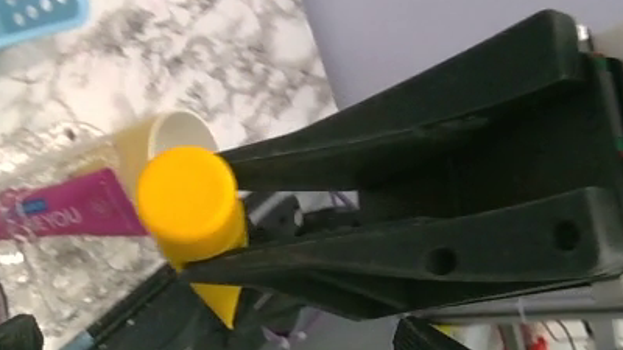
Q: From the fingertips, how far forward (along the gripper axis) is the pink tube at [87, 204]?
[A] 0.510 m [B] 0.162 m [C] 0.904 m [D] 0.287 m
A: [B]
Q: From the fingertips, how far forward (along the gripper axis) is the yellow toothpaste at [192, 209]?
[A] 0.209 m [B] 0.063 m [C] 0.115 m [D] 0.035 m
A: [D]
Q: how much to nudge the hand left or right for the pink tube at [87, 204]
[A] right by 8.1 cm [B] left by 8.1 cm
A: [B]
